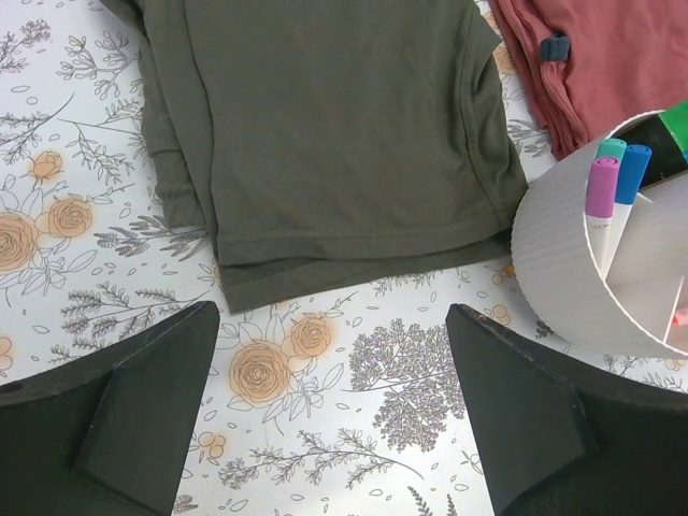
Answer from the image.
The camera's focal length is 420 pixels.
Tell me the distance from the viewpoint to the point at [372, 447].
about 27.9 cm
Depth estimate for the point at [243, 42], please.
about 27.7 cm
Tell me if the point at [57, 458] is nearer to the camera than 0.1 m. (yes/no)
yes
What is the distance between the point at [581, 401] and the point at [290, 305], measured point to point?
about 22.7 cm
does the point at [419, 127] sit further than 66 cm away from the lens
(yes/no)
no
